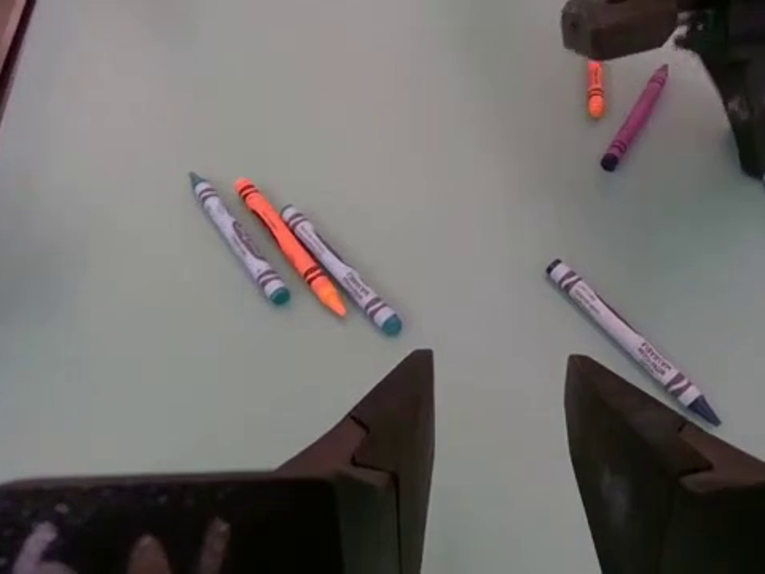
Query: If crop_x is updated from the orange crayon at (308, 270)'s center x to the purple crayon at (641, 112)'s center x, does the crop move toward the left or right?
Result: right
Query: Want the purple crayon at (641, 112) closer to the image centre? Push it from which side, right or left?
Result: right
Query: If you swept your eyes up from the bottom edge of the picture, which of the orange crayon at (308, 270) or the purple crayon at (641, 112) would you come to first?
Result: the orange crayon
